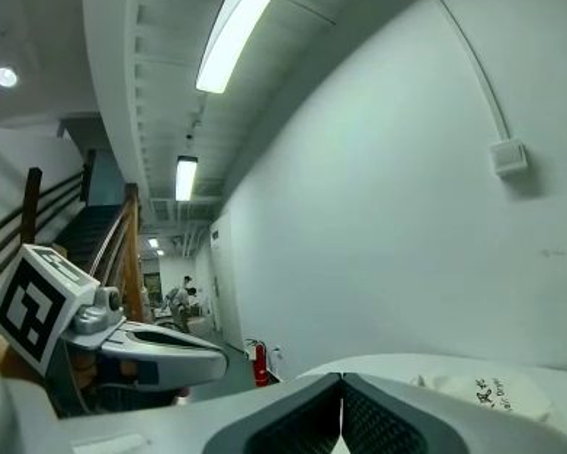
Query: Which is farther from the spot the photo was taken from, pixel (x=412, y=411) or pixel (x=518, y=387)? Tell me briefly.
Result: Comparing how far pixel (x=412, y=411) and pixel (x=518, y=387) are from the camera, the farther is pixel (x=518, y=387).
Query: Point to the bag, then give the depth in millimeters.
Result: (x=487, y=393), 205mm
Query: Which has the larger distance to the camera, pixel (x=306, y=134) or pixel (x=410, y=450)? Tell me briefly.
Result: Of pixel (x=306, y=134) and pixel (x=410, y=450), the one with the larger depth is pixel (x=306, y=134).
